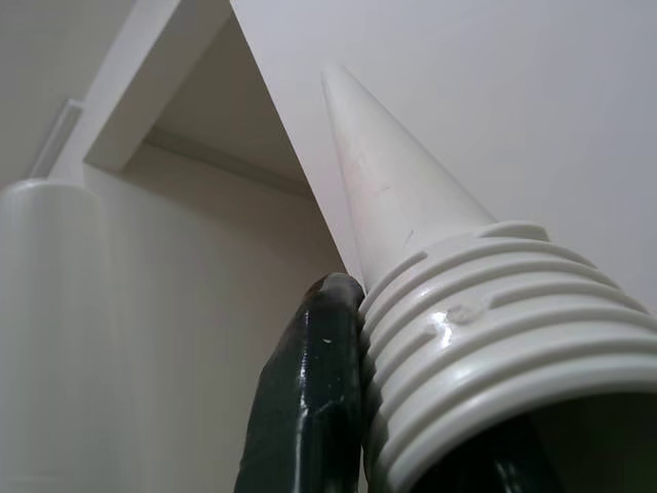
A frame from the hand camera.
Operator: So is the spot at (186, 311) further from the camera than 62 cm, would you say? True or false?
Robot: True.
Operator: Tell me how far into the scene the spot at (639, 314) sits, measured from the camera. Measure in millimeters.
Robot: Around 62 mm.
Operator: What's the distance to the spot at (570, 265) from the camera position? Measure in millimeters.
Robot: Around 63 mm.
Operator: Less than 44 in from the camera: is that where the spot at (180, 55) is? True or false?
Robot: True.
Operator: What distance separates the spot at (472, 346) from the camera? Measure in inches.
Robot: Around 2.2 in.
